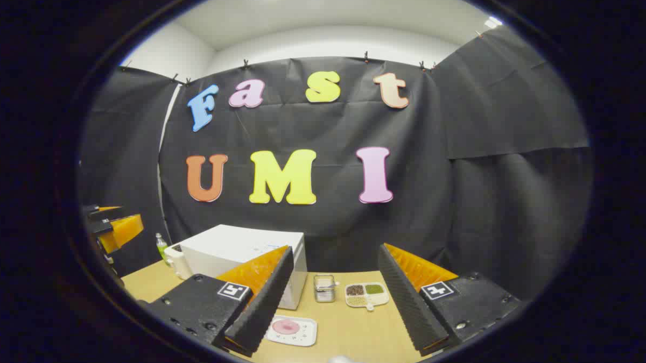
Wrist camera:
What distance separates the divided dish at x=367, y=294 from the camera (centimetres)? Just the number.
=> 51.6
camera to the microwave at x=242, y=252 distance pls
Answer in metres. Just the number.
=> 0.477
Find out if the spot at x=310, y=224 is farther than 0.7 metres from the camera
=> yes
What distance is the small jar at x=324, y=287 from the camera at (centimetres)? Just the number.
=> 56.7
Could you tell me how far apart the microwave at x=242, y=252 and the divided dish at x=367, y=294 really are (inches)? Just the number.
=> 19.3
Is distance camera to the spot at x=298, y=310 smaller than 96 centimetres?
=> yes
